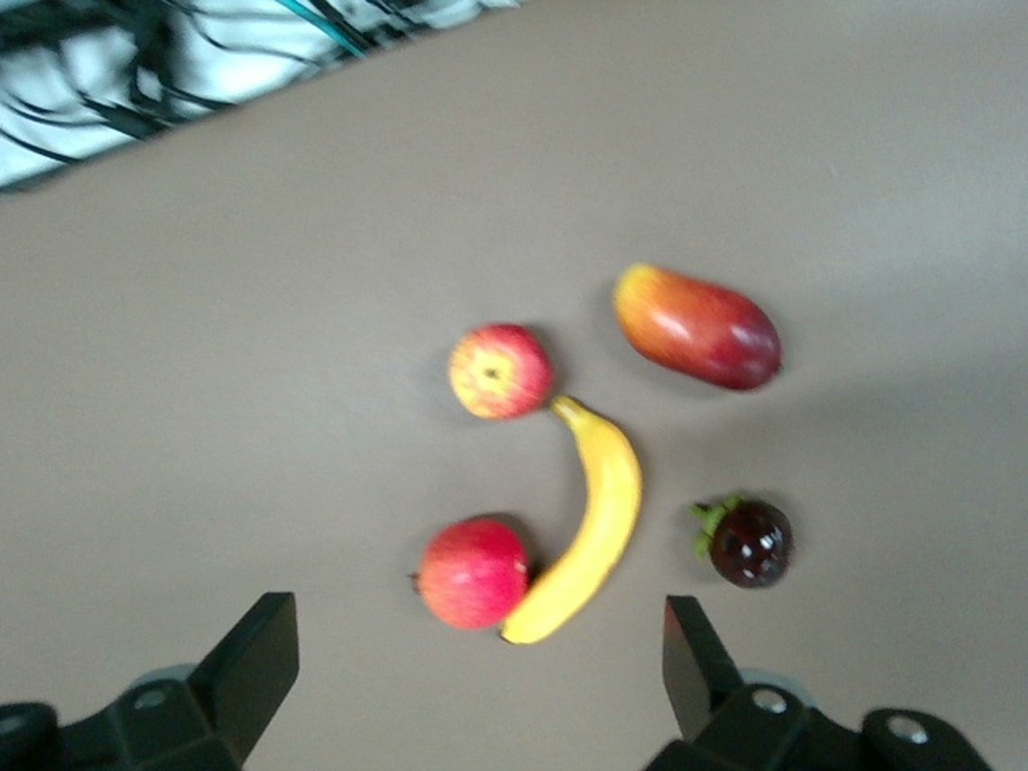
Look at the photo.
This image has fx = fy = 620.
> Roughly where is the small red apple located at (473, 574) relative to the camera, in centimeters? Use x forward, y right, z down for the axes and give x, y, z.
(42.9, -3.2, 12.5)
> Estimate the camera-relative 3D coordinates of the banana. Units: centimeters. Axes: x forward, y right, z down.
(44.9, 4.1, 13.3)
